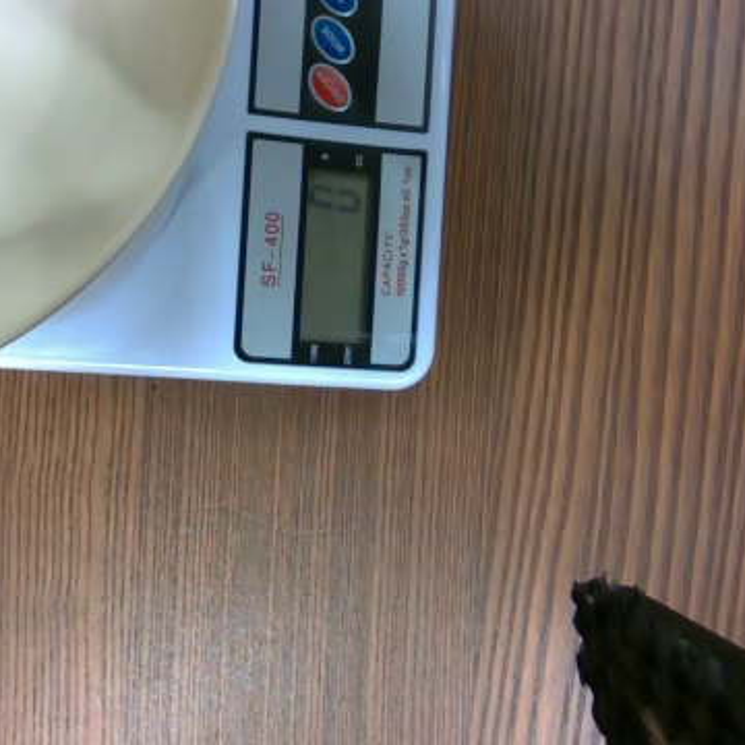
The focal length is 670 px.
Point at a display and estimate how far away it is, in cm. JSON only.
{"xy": [338, 187], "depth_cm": 20.2}
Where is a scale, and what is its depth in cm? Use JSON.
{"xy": [270, 282], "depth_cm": 20.1}
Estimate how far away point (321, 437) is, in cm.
22.3
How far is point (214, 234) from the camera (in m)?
0.198
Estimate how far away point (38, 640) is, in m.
0.223
